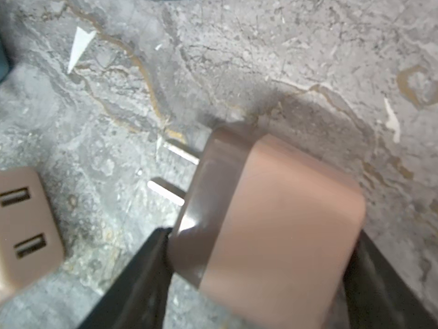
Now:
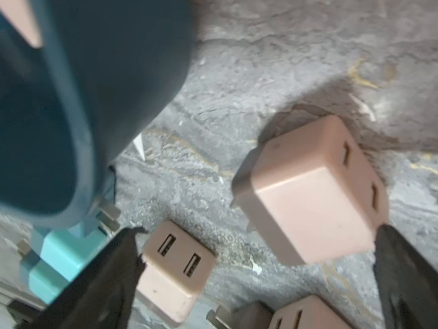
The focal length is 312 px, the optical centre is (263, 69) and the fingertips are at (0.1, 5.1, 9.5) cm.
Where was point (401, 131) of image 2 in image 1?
[421, 167]
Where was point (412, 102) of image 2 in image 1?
out of view
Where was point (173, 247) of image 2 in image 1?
[19, 205]
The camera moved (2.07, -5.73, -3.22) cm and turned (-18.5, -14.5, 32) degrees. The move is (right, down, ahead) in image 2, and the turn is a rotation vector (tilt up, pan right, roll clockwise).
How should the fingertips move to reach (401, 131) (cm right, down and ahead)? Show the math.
In image 1: (421, 167)
Lens distortion: small
Corrected for the turn = (421, 167) rotated by (18.5, 14.5, -32) degrees = (540, -65)
Disparity in y = -65 - 131 = -196 px
Pixels from centre = -65 - 69 = -134 px
Depth = (focal length * move down - pixels from centre * move ahead) / disparity = (312 * (-5.73) - (-134) * (-3.22)) / (-196) = (-1787.76 - 431.48) / (-196) = -2219.24 / (-196) = 11.3 cm
Right of the camera = (x - centre x) * depth / focal length = (401 - 263) * 11.3 / 312 = 5.0 cm
Down from the camera = (y - centre y) * depth / focal length = (131 - 69) * 11.3 / 312 = 2.2 cm
Offset = (right, down, depth) - fingertips = (5.0, 2.2, 11.3) - (0.1, 5.1, 9.5) = (4.9, -2.9, 1.8) cm
Between the fingers? no
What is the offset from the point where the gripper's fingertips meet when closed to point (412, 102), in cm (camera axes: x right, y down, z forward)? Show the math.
In image 1: out of view, so can't triangulate
Depth ~ 10.7 cm
Right of the camera = (x - centre x) * depth / focal length = (412 - 263) * 10.7 / 312 = 5.1 cm
Down from the camera = (y - centre y) * depth / focal length = (102 - 69) * 10.7 / 312 = 1.1 cm
Offset = (right, down, depth) - fingertips = (5.1, 1.1, 10.7) - (0.1, 5.1, 9.5) = (5.0, -4.0, 1.2) cm
Between the fingers? no
